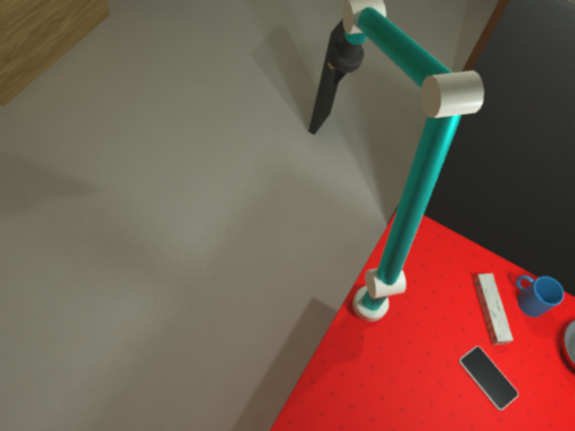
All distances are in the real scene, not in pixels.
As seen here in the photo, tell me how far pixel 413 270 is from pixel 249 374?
2.650 feet

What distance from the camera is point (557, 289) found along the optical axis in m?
1.556

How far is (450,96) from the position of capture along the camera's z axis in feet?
3.041

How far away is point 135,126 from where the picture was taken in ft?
8.474

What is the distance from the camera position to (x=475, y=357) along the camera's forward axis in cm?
151.3

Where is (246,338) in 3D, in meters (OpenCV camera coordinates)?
(-0.156, 0.469, 2.155)

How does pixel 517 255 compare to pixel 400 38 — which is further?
pixel 517 255

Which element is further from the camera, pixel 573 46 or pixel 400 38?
pixel 573 46

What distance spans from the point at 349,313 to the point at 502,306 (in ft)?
1.401

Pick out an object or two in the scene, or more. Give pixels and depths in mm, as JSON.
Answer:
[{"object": "mug", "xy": [544, 290], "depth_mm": 1604}]

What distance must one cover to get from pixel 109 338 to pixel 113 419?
295mm

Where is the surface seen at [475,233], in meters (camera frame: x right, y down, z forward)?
(0.734, 0.072, 2.199)

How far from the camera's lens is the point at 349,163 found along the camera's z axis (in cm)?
260.9

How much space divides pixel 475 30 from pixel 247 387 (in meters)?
2.320

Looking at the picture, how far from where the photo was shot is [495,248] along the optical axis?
2.202m

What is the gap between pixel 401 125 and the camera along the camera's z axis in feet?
9.044

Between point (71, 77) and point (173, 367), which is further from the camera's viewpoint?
point (71, 77)

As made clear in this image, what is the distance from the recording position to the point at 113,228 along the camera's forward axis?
2.320 meters
